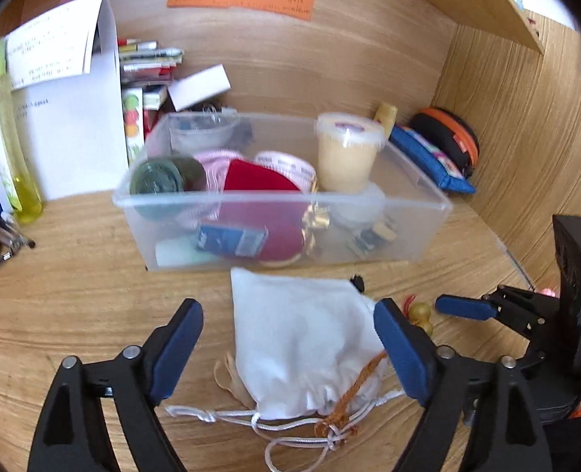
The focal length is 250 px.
the surface at [285, 401] camera distance = 9.5 cm
camera-to-surface at [349, 59] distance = 32.7 cm
distance between the surface at [295, 186] and the surface at [370, 65] = 32.8 cm
camera distance the surface at [401, 104] minus the surface at [117, 148] = 21.1 cm
